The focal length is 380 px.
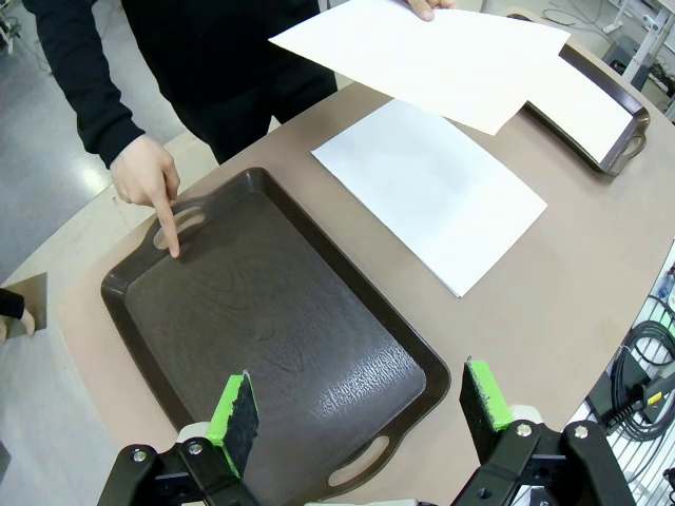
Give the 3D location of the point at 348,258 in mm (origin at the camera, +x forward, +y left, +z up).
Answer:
(457, -17, -5)

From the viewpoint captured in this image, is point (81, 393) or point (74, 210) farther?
point (74, 210)

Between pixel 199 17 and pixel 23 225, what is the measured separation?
1860 mm

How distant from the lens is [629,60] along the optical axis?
56.72 inches

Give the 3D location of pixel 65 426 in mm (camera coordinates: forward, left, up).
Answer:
(1194, 1125, -719)

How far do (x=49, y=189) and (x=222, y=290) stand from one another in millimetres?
1916

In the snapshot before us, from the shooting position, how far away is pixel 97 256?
1489 mm

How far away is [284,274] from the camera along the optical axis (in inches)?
18.73

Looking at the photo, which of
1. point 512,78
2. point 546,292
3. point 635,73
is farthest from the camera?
point 635,73

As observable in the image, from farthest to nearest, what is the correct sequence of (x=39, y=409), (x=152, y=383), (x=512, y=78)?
(x=39, y=409) → (x=152, y=383) → (x=512, y=78)

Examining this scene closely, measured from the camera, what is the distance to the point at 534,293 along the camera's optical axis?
459 millimetres

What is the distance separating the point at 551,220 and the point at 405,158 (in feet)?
0.78

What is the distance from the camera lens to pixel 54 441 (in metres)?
1.17

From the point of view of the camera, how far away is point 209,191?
53.1 centimetres

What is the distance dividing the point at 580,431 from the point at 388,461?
0.33 m

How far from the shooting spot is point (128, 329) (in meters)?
0.44

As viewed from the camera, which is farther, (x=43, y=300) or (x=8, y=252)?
(x=8, y=252)

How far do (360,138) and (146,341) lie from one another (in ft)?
1.38

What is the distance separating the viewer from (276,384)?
0.42 metres

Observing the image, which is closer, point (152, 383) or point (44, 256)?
point (152, 383)

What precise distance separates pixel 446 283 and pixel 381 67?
27.0cm

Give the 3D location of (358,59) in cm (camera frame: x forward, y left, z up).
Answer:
(36.7, -2.5, 20.7)

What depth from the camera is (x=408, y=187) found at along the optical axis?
524 millimetres
